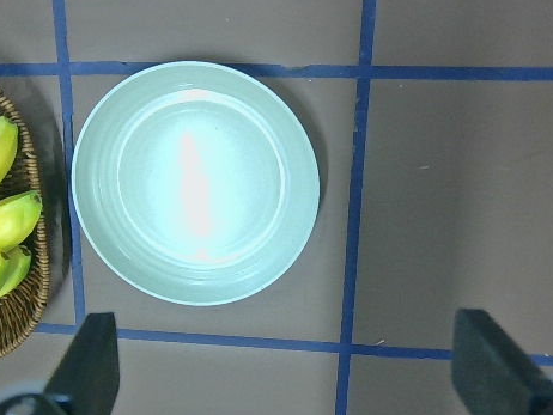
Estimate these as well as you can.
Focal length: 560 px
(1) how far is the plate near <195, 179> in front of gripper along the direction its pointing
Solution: Approx. 11.8 in.
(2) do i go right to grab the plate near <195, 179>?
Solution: no
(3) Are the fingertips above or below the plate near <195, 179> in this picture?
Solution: Below.
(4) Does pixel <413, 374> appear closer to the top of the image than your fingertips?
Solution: No.
